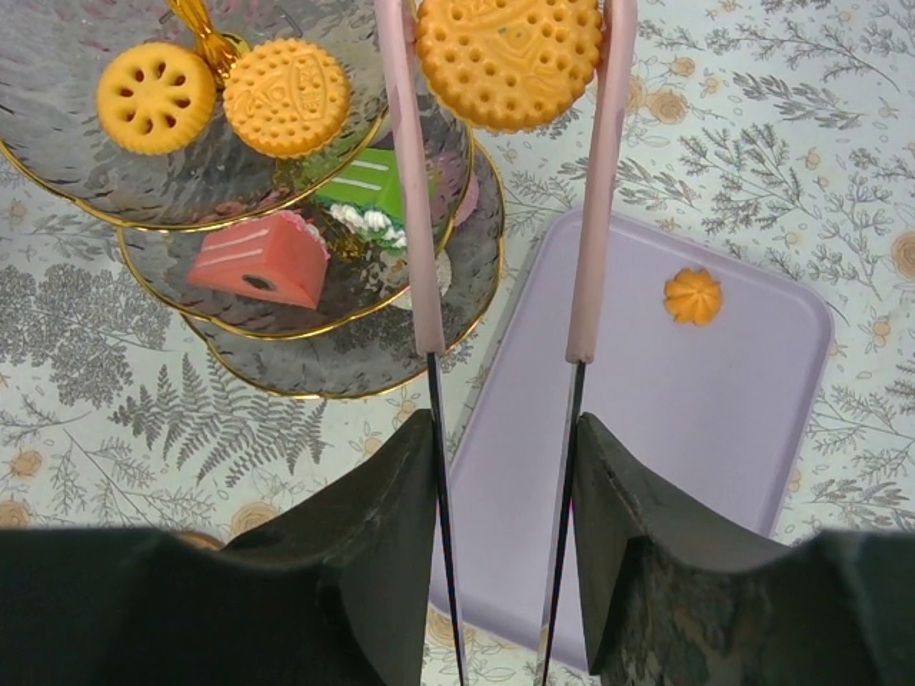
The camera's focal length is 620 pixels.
Tell me how wide the small orange pastry at (691, 292) is. I need it in cm. Leave out the unit.
=> 4
Who's closer to the camera, the small orange pastry at (691, 292) or the orange biscuit at (286, 85)?
=> orange biscuit
depth of the lilac tray at (698, 393)
I need it in cm. Leave out the unit.
=> 45
Check whether the width of the orange biscuit at (286, 85) is under 9 cm.
=> yes
